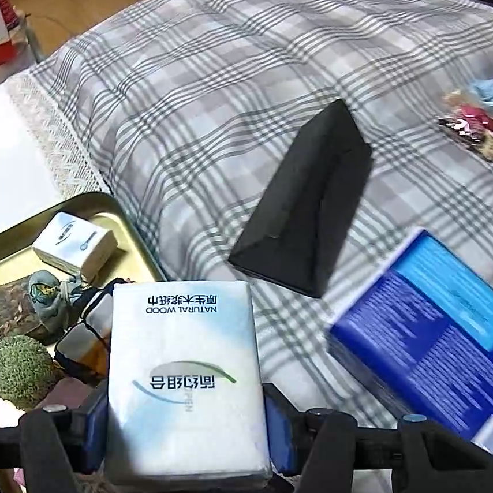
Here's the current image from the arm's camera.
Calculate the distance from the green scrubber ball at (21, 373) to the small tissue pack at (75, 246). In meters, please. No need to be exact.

0.13 meters

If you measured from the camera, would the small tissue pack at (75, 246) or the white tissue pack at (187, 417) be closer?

the white tissue pack

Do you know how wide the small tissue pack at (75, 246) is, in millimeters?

53 millimeters

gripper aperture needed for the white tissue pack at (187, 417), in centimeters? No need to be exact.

4 centimeters

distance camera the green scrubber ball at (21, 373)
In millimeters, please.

322 millimeters

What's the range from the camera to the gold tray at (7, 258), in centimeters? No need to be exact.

44 centimeters

